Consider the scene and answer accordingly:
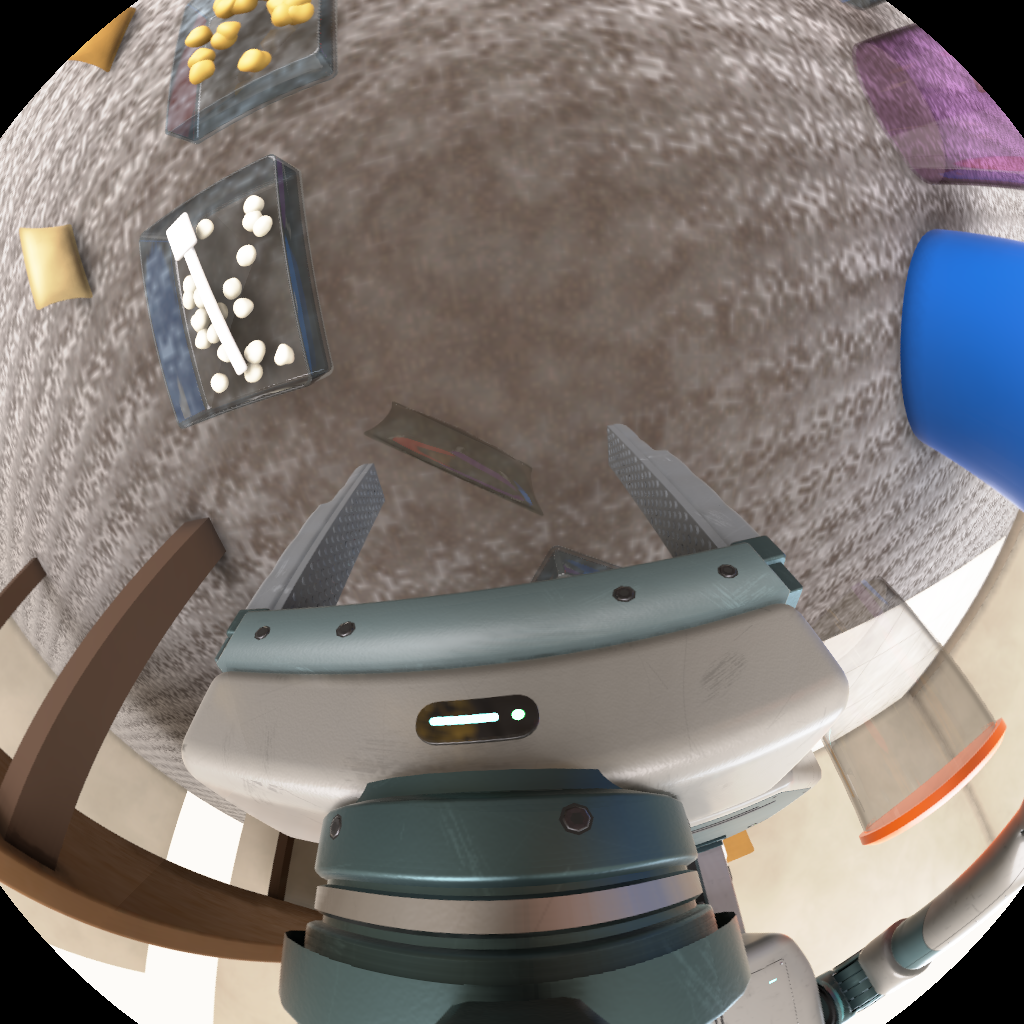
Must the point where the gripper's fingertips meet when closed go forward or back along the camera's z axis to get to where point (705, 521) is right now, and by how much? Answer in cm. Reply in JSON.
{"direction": "back", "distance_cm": 9.8}

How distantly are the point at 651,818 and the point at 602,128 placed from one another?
39.4 cm

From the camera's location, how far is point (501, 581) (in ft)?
1.381

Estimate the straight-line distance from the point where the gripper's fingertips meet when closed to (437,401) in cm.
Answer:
14.0

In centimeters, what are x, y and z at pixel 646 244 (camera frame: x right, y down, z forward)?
(11.3, -22.4, 25.2)

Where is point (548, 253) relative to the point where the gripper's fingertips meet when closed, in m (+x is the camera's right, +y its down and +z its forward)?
(0.040, -0.180, 0.050)

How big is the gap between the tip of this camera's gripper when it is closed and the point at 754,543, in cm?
14.4

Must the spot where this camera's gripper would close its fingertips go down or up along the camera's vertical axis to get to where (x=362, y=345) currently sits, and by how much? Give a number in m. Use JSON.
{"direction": "up", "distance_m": 0.114}

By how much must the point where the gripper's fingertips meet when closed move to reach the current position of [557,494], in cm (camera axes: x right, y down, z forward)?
(5.5, 1.0, 16.3)

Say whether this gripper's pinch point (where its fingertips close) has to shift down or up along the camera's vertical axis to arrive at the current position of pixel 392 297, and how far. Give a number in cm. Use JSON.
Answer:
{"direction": "up", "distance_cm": 14.8}

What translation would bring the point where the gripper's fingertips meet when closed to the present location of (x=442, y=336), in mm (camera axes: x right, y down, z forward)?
(-46, -117, 82)

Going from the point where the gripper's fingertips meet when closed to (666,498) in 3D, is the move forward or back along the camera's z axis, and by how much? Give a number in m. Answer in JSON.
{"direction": "back", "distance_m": 0.075}

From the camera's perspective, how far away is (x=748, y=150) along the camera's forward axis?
0.191 m

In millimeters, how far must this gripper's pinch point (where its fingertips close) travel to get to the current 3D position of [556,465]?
157

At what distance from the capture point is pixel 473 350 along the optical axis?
0.296 m

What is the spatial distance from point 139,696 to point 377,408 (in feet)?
3.789

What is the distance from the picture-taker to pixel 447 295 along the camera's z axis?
0.888ft

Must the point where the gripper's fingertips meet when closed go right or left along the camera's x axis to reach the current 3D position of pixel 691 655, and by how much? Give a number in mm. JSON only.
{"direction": "right", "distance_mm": 41}

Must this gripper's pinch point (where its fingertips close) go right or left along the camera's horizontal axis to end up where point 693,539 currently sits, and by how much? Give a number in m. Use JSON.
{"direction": "right", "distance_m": 0.068}

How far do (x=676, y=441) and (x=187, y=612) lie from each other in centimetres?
71.8
